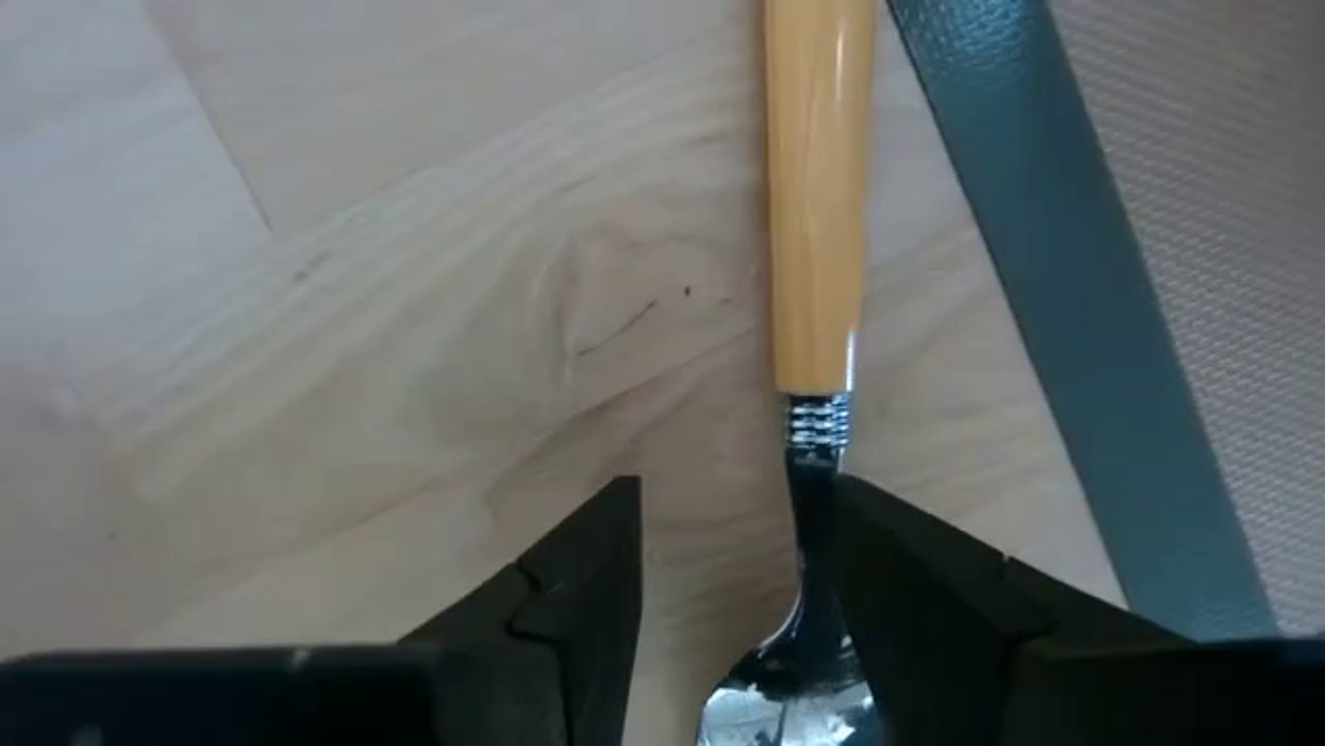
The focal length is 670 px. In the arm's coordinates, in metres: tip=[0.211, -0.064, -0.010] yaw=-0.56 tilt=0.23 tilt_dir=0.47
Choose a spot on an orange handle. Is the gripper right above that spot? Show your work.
Orange handle: pixel (818, 208)
Spot straight below the gripper: (730, 496)
Offset right in the picture ≈ 0.010 m
Offset up in the picture ≈ 0.045 m
Picture right, in the arm's axes = (cos(yaw), sin(yaw)) = (cos(-0.56), sin(-0.56)) = (0.847, -0.531)
Picture up, in the arm's axes = (-sin(yaw), cos(yaw)) = (0.531, 0.847)
Move = offset right * picture right + offset up * picture up = 0.010 * (0.847, -0.531) + 0.045 * (0.531, 0.847) = (0.032, 0.033) m
Goal = tip + move = (0.211, -0.064) + (0.032, 0.033) = (0.243, -0.031) m
Distance to move = sqrt(0.032^2 + 0.033^2) = 0.046 m
Lined up (within 0.02 m)? 0.046 >= 0.02, so no
